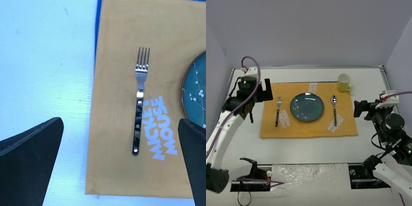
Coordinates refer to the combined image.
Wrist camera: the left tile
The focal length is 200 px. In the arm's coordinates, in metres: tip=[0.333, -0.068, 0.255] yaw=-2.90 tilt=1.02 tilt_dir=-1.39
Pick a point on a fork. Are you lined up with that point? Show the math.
Fork: pixel (140, 102)
Spot straight below the gripper: (112, 124)
Error right in the picture ≈ 0.053 m
Error up in the picture ≈ 0.044 m
Picture right, in the arm's axes = (cos(yaw), sin(yaw)) = (cos(-2.90), sin(-2.90)) = (-0.971, -0.239)
Picture up, in the arm's axes = (-sin(yaw), cos(yaw)) = (0.239, -0.971)
Move = error right · picture right + error up · picture up = 0.053 · (-0.971, -0.239) + 0.044 · (0.239, -0.971) = (-0.041, -0.055) m
Target = tip + move = (0.333, -0.068) + (-0.041, -0.055) = (0.292, -0.123) m
Distance to move = √((-0.041)² + (-0.055)²) = 0.069 m
Lined up (within 0.02 m)? 0.069 ≥ 0.02, so no
